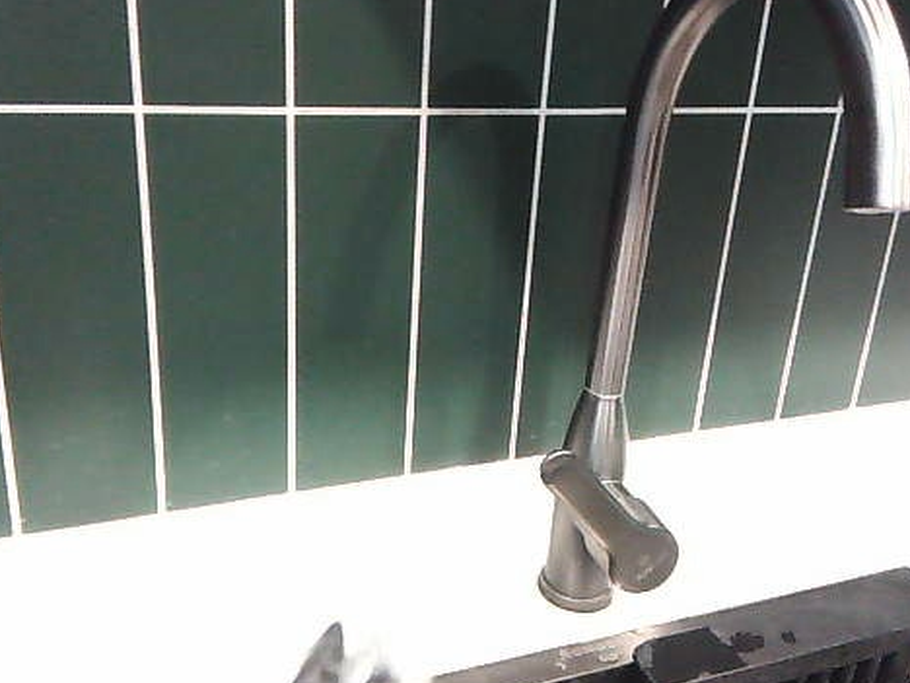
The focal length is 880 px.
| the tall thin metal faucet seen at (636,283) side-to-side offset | 11.6 cm to the right |
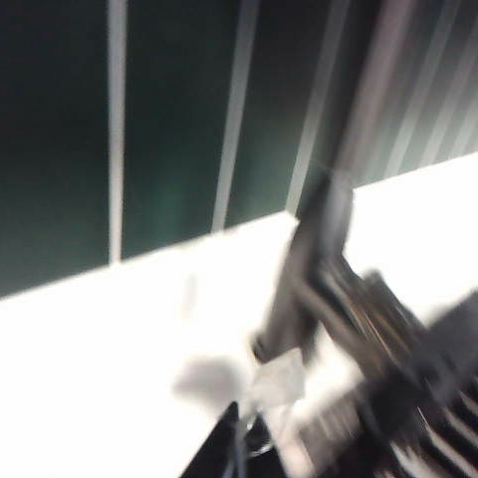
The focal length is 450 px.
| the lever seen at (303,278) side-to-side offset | 1.8 cm to the right |
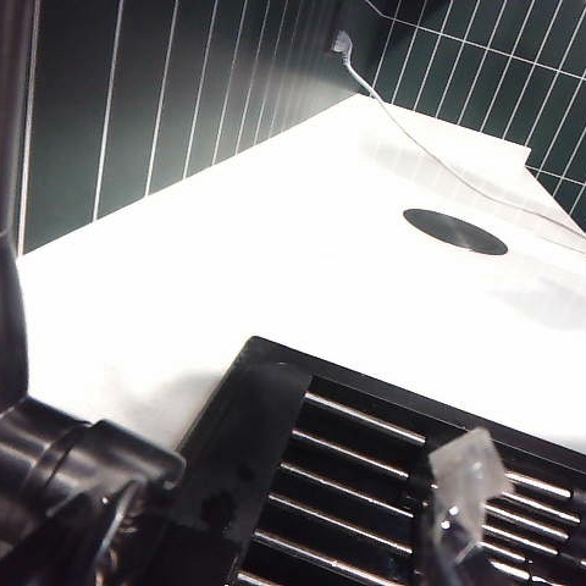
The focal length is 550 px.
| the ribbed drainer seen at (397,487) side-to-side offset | 6.8 cm to the right |
